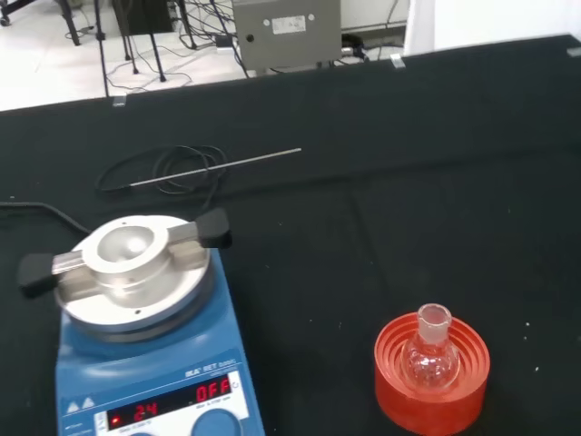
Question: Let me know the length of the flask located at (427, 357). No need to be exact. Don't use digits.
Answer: eight centimetres

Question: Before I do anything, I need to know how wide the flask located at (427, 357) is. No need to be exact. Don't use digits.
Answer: four centimetres

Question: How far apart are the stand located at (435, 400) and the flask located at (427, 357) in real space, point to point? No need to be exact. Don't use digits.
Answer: four centimetres

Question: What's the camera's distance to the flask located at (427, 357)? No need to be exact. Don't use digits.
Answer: forty-six centimetres

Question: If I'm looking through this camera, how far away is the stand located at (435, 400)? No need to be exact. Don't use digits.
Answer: forty-four centimetres

